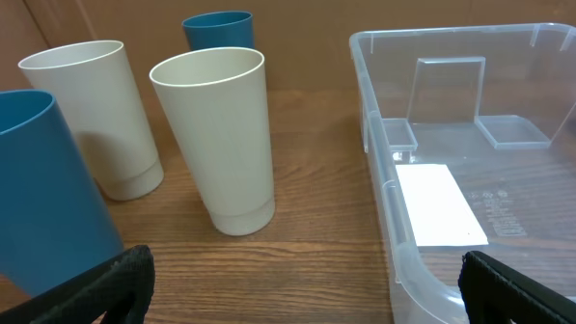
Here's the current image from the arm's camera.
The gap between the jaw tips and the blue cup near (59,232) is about 216 millimeters.
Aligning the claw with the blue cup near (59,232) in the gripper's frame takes 176 millimeters left and 75 millimeters down.
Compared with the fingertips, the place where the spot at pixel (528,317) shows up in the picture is lower.
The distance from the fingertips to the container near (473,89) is 421 millimeters.
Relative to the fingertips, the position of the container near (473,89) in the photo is higher.
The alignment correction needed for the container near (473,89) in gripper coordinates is 225 millimeters right and 40 millimeters down.
